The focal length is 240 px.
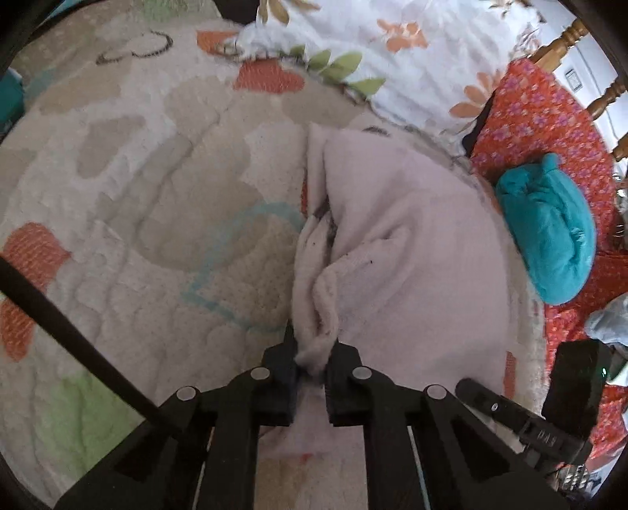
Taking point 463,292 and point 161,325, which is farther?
point 463,292

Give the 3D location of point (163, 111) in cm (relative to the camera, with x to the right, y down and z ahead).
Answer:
(-12.6, -13.0, 14.8)

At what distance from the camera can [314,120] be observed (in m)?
0.224

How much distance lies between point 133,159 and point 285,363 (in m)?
0.168

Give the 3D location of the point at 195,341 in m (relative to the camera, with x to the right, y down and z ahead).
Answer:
(-0.064, 0.043, 0.118)

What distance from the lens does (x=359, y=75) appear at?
24.3 centimetres

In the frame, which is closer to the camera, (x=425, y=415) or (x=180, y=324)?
(x=425, y=415)

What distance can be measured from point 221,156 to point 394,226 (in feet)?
0.456

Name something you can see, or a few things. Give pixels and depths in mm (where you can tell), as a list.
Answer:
- quilt (129, 188): 122 mm
- red floral cloth (541, 117)
- teal folded cloth (549, 235)
- pale pink fleece garment (404, 251): 151 mm
- floral duvet (393, 51)

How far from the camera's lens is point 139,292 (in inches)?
4.40

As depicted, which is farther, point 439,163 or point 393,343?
point 439,163

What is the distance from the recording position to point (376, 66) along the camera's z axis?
9.09 inches

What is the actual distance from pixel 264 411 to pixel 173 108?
229mm

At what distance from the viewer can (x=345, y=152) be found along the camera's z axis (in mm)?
178

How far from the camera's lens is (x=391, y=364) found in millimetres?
135

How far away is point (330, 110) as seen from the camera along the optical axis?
0.240 m

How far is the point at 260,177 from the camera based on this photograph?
176mm

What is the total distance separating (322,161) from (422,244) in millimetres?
103
